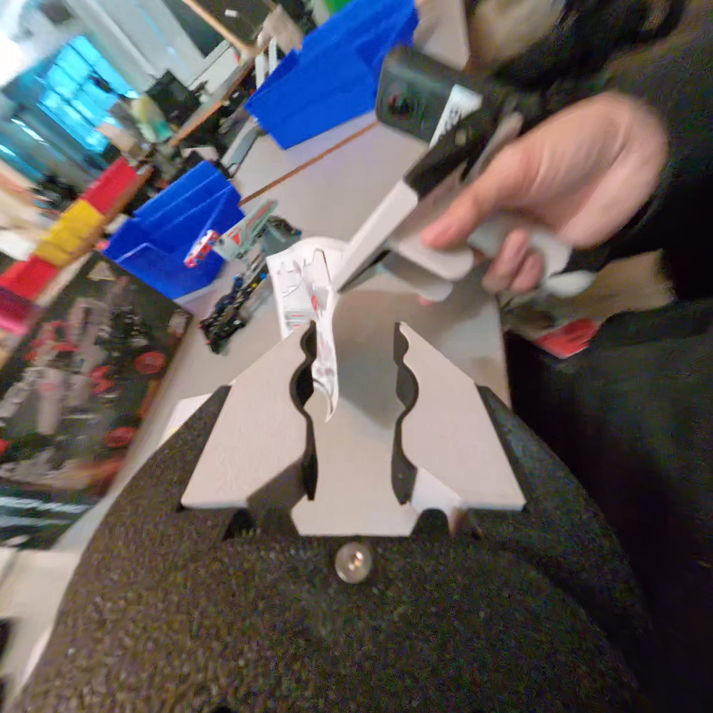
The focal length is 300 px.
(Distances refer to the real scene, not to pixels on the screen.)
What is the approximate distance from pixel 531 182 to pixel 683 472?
148mm

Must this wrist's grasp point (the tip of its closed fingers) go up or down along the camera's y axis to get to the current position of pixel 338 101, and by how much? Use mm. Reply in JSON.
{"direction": "up", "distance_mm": 434}

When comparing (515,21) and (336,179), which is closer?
(336,179)

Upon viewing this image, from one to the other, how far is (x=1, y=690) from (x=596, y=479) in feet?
1.631

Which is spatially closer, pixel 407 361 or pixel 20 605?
pixel 407 361

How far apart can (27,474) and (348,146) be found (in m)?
0.589

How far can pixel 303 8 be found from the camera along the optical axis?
3078 mm

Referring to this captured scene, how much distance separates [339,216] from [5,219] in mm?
3707

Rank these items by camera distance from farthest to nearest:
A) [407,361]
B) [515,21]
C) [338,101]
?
[515,21] > [338,101] > [407,361]

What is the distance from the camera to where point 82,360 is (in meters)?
0.339

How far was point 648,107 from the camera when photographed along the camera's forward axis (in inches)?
6.43

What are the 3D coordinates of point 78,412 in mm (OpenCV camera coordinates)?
(-306, 61, 329)

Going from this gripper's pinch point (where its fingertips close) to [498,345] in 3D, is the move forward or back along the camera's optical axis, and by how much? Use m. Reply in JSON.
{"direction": "forward", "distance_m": 0.045}

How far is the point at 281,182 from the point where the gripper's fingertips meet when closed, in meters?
0.547

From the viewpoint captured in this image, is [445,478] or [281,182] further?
[281,182]

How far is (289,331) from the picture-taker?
20.8cm

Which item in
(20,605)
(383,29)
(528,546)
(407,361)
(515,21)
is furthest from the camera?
(515,21)

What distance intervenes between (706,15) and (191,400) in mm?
1271

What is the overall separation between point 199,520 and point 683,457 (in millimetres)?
178

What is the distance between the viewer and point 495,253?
0.184 meters

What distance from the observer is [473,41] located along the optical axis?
761mm

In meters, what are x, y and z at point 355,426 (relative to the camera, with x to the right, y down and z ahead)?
(-0.001, 0.052, 0.222)

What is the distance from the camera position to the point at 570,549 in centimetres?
5.6

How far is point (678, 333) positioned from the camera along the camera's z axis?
0.633ft

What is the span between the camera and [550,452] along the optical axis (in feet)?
0.245

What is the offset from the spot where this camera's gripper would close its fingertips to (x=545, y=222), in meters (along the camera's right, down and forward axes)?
(0.113, -0.066, 0.026)

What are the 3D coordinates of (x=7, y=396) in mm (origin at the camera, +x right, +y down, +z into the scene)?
(-334, 38, 286)
